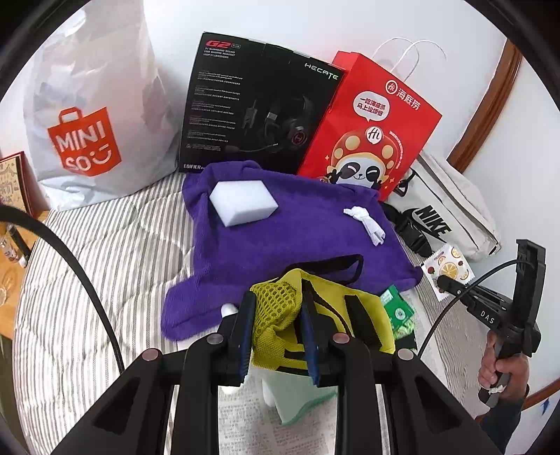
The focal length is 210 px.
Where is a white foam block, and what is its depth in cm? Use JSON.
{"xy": [242, 201], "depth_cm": 26.0}
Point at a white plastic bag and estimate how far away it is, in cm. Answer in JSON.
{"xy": [113, 127], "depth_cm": 15.6}
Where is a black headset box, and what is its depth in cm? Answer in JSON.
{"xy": [257, 100], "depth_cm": 25.6}
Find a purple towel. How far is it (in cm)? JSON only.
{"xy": [308, 228], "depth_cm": 33.4}
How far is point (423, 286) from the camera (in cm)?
35.4
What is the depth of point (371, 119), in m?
0.30
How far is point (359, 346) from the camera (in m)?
0.07
